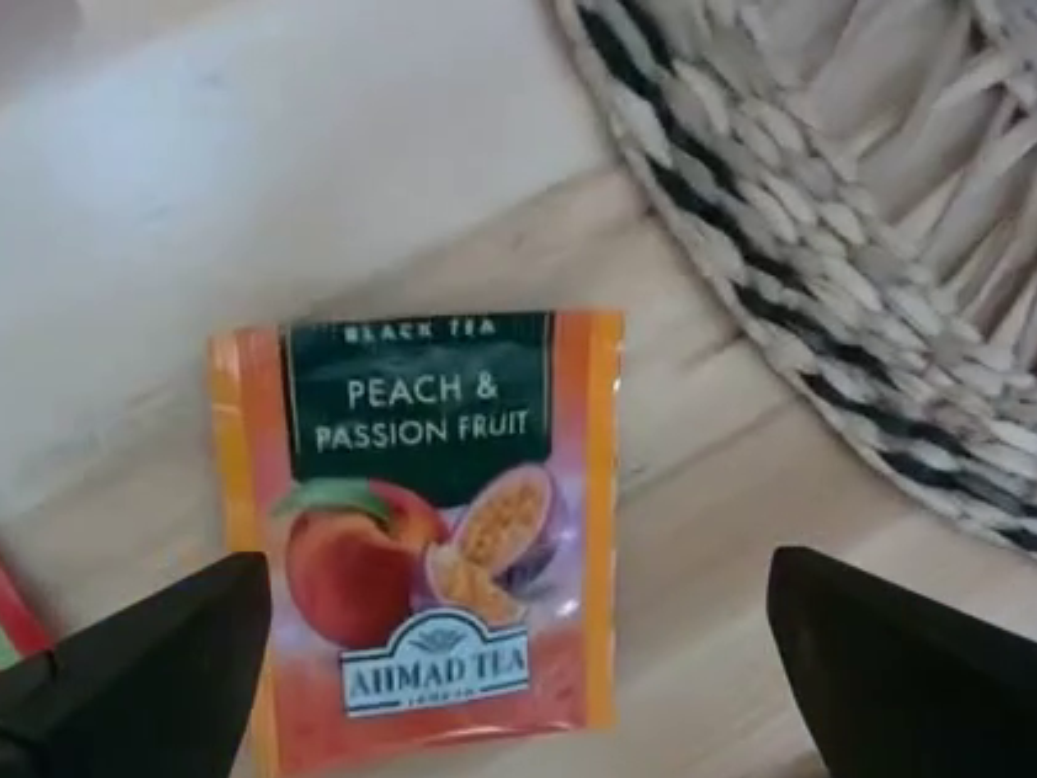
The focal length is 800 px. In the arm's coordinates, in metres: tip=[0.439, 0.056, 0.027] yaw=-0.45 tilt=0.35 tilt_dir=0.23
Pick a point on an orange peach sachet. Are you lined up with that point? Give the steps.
Orange peach sachet: at (417, 429)
Where the gripper would land: (471, 545)
Error right in the picture ~ -0.010 m
Error up in the picture ~ 0.020 m
Picture right, in the arm's axes = (cos(yaw), sin(yaw)) = (cos(-0.45), sin(-0.45)) = (0.900, -0.435)
Picture up, in the arm's axes = (-sin(yaw), cos(yaw)) = (0.435, 0.900)
Move = error right * picture right + error up * picture up = -0.010 * (0.900, -0.435) + 0.020 * (0.435, 0.900) = (0.000, 0.022) m
Target = tip + move = (0.439, 0.056) + (0.000, 0.022) = (0.439, 0.078) m
Distance to move = sqrt(0.000**2 + 0.022**2) = 0.022 m
Lined up (within 0.02 m)? 0.022 >= 0.02, so no
